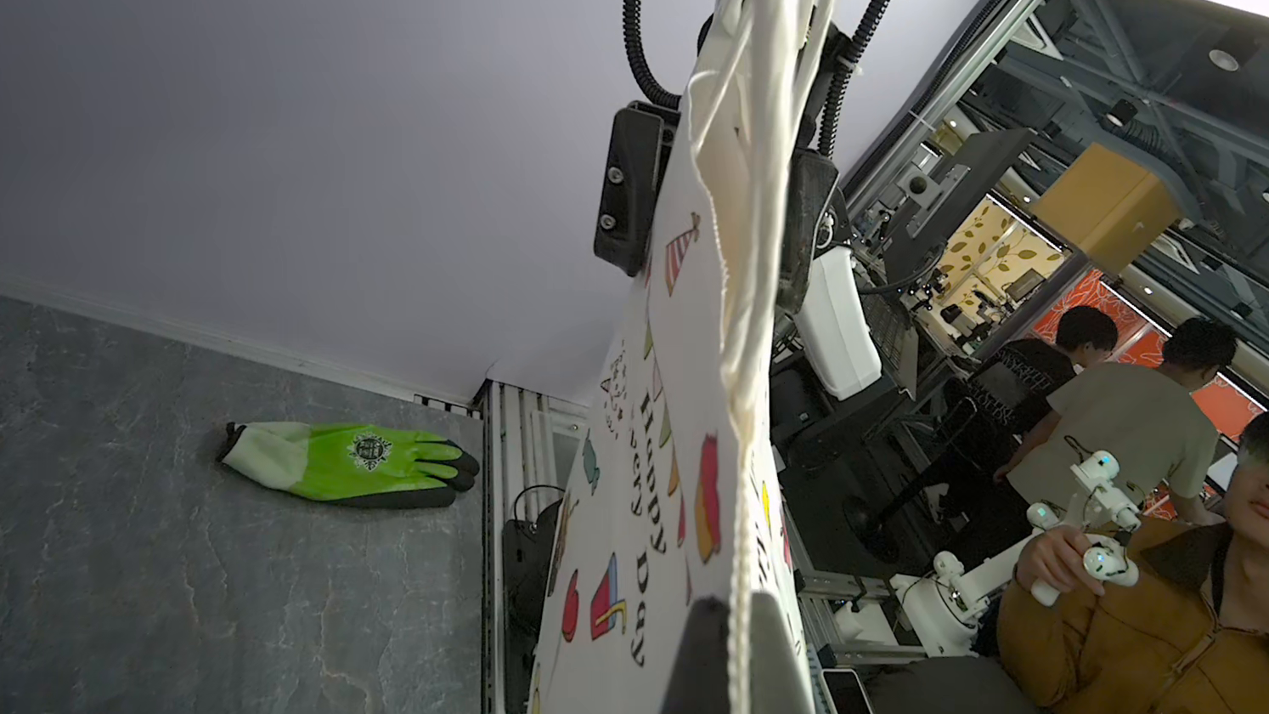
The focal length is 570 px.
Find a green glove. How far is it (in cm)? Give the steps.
Position in the image: (345, 464)
Edge pixels: (346, 504), (352, 424)
Apparent size = √((352 - 346)² + (504 - 424)²) = 80 px
Actual size ≈ 8.0 cm
Depth = focal length × actual size / apparent size = 570 × 8.0 / 80 = 57.0 cm
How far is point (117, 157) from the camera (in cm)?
51.1
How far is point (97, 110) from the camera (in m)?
0.489
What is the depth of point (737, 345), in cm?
10.9
